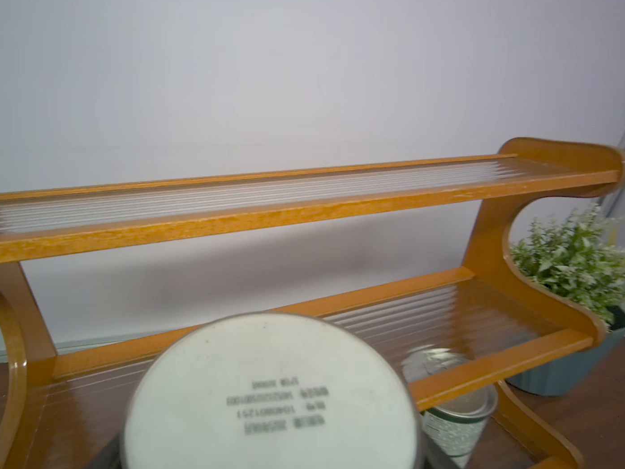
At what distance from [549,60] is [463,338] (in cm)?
46.7

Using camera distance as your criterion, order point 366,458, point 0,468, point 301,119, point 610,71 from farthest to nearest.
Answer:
point 610,71, point 301,119, point 0,468, point 366,458

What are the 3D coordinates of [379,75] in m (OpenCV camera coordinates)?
(0.088, -0.204, 0.462)

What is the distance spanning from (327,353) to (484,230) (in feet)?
1.217

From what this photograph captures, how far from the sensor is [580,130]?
0.618 m

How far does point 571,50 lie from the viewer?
1.810 feet

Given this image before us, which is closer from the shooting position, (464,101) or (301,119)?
(301,119)

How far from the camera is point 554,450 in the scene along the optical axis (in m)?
0.351

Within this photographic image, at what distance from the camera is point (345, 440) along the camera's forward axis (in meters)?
0.071

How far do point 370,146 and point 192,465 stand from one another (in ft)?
1.580

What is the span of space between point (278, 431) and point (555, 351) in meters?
0.308

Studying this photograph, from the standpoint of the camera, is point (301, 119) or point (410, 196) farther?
point (301, 119)

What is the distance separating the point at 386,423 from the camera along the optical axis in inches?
2.96

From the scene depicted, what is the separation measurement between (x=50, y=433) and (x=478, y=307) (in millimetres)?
399

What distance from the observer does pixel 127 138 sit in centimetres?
37.8

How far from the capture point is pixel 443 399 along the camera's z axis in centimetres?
21.5

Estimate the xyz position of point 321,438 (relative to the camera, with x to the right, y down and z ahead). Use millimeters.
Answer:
(2, 47, 70)

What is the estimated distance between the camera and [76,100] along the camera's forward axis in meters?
0.347

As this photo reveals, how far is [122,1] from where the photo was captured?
0.334 meters

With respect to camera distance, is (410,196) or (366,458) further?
(410,196)

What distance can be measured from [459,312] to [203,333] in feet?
1.027

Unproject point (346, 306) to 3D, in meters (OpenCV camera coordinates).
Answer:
(0.034, 0.074, 0.325)

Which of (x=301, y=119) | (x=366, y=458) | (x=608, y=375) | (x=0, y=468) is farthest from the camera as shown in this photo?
(x=608, y=375)
